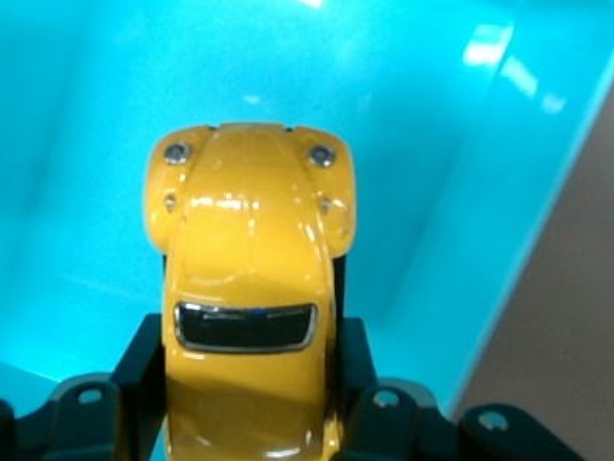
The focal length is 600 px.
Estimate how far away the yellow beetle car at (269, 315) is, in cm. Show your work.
Actual size: about 3.8 cm
Endpoints: (162, 315), (337, 315)
Apparent size = 337 - 162 = 175 px
Distance = focal length * actual size / apparent size = 600 * 3.8 / 175 = 13.0 cm
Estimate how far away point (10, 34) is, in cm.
26.6
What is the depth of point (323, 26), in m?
0.323
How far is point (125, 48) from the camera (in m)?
0.329
